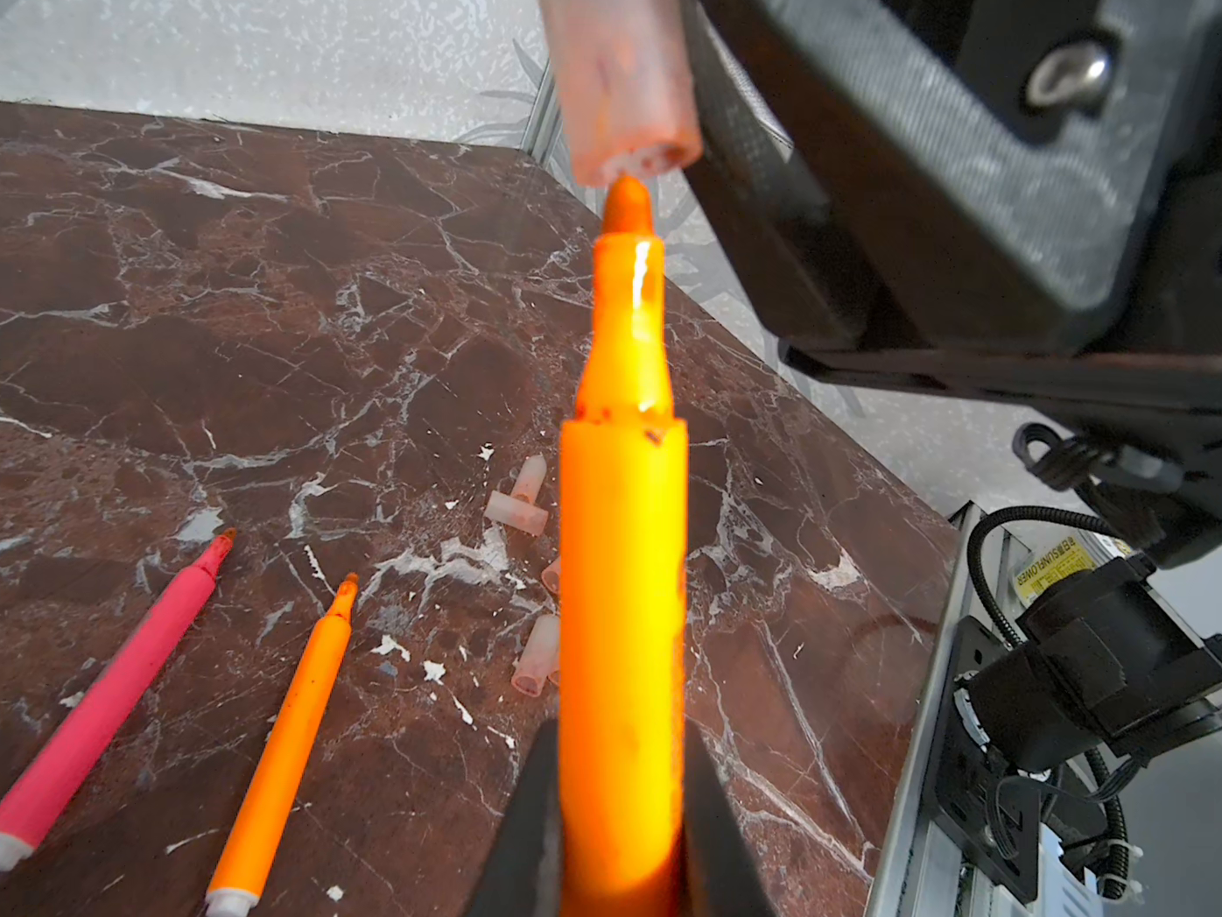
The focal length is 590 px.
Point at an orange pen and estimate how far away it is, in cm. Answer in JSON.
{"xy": [622, 437], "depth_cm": 6.1}
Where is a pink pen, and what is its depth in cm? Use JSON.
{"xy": [10, 835], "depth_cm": 17.3}
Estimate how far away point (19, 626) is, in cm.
21.8
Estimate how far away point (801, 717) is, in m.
0.353
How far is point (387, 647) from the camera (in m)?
0.273
